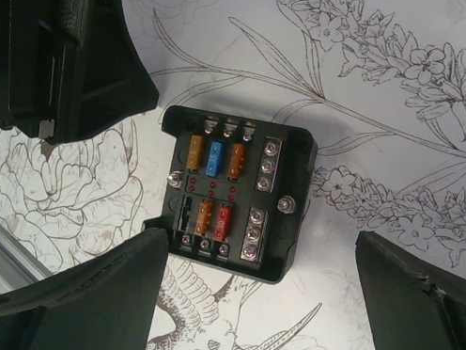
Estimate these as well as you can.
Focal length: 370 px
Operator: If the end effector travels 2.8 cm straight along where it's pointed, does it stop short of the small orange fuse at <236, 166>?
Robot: Yes.
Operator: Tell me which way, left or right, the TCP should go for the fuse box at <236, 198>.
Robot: left
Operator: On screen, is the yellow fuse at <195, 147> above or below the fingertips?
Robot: Above.
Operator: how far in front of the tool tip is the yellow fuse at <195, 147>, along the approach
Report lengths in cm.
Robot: 7.2
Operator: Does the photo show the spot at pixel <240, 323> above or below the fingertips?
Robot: Below.
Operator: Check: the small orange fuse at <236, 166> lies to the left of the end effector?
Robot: Yes.
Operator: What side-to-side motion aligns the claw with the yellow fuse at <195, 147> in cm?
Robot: left: 3.4
